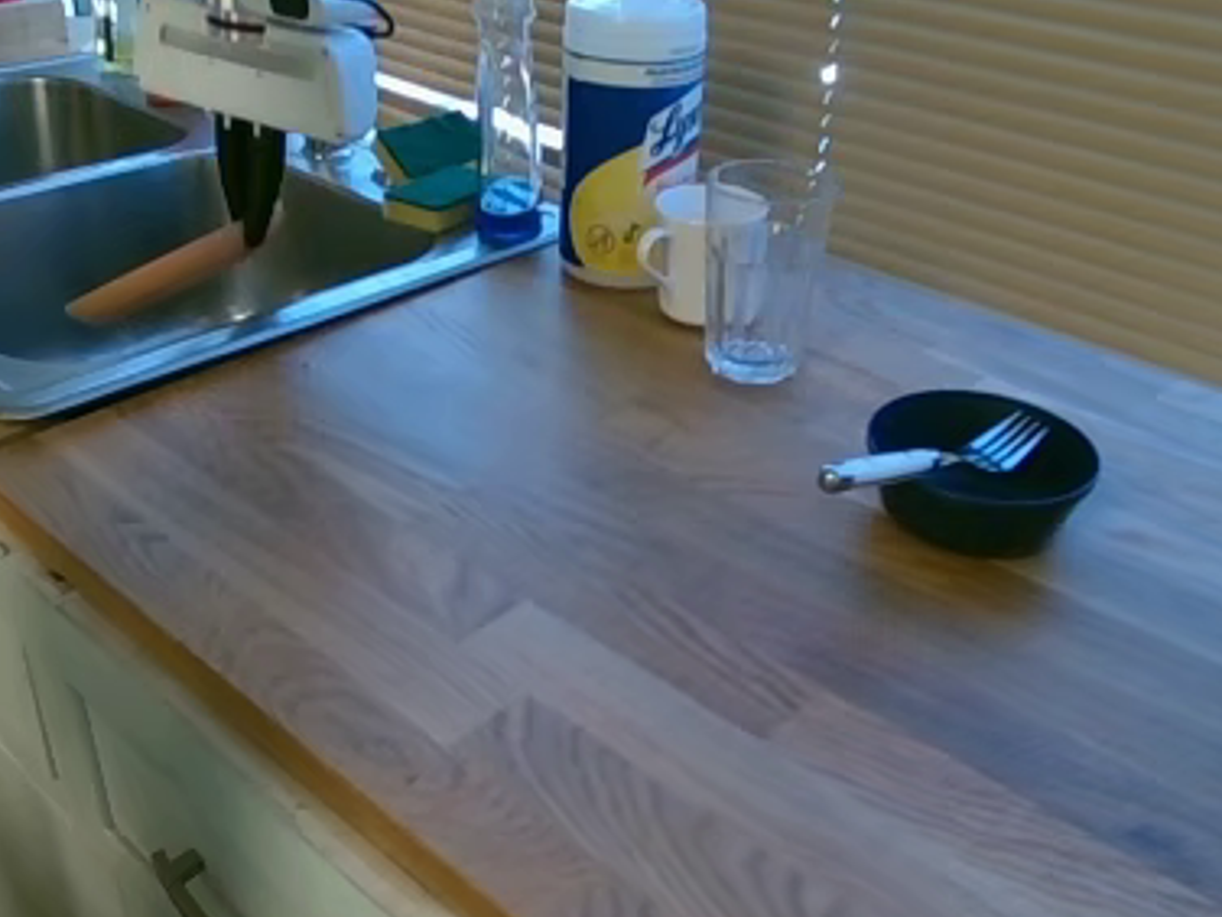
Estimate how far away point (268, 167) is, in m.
0.951
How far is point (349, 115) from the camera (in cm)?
88.3
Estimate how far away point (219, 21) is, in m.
0.897
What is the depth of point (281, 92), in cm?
90.2
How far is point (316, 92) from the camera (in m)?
0.887
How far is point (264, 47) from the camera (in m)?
0.899
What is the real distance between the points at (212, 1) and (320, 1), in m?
0.082
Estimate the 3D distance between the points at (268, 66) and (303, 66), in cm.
3.2
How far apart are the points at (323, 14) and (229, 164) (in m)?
0.159
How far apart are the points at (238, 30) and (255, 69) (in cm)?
2.9
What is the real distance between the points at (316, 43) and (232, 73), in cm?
8.9
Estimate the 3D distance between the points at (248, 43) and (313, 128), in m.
0.077
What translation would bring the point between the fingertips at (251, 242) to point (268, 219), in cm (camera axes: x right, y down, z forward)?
1.4, -1.6, -0.8
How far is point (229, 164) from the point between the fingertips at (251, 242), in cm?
6.2
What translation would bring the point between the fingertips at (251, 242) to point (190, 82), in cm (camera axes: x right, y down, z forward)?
-3.5, -10.8, -4.9
